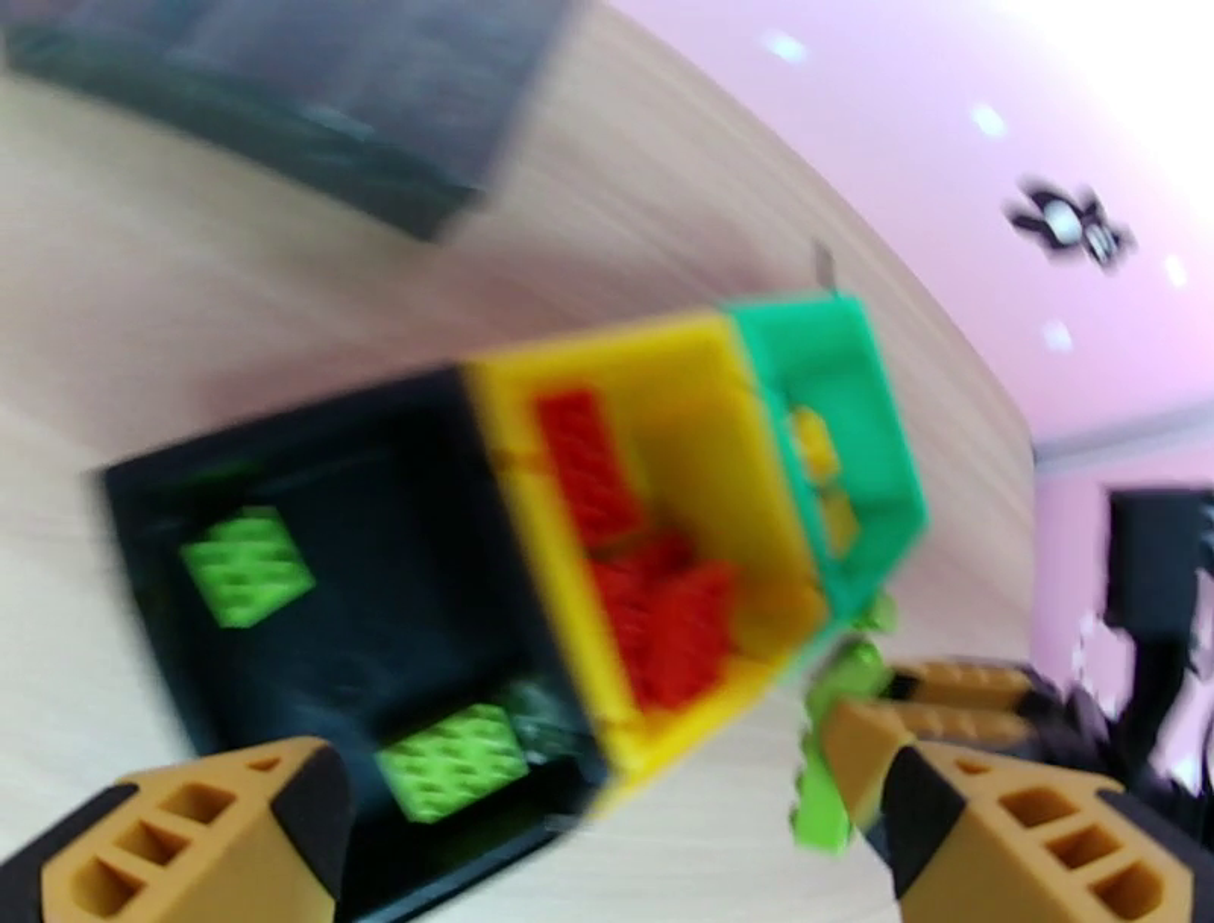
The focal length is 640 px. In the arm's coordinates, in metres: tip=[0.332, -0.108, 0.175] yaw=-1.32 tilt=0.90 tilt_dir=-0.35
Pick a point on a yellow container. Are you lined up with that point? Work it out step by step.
Yellow container: pixel (673, 383)
Spot straight below the gripper: (361, 679)
Gap right in the picture ≈ 0.122 m
Gap up in the picture ≈ 0.132 m
Picture right, in the arm's axes = (cos(yaw), sin(yaw)) = (cos(-1.32), sin(-1.32)) = (0.248, -0.969)
Picture up, in the arm's axes = (-sin(yaw), cos(yaw)) = (0.969, 0.248)
Move = gap right · picture right + gap up · picture up = 0.122 · (0.248, -0.969) + 0.132 · (0.969, 0.248) = (0.158, -0.085) m
Target = tip + move = (0.332, -0.108) + (0.158, -0.085) = (0.490, -0.193) m
Length of the move = √(0.158² + (-0.085)²) = 0.179 m
Lined up (within 0.02 m)? 0.179 ≥ 0.02, so no
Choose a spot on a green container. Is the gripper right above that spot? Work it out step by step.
Green container: pixel (827, 351)
Spot straight below the gripper: (361, 679)
Gap right in the picture ≈ 0.232 m
Gap up in the picture ≈ 0.175 m
Picture right, in the arm's axes = (cos(yaw), sin(yaw)) = (cos(-1.32), sin(-1.32)) = (0.248, -0.969)
Picture up, in the arm's axes = (-sin(yaw), cos(yaw)) = (0.969, 0.248)
Move = gap right · picture right + gap up · picture up = 0.232 · (0.248, -0.969) + 0.175 · (0.969, 0.248) = (0.227, -0.181) m
Target = tip + move = (0.332, -0.108) + (0.227, -0.181) = (0.559, -0.289) m
Length of the move = √(0.227² + (-0.181)²) = 0.290 m
Lined up (within 0.02 m)? 0.290 ≥ 0.02, so no
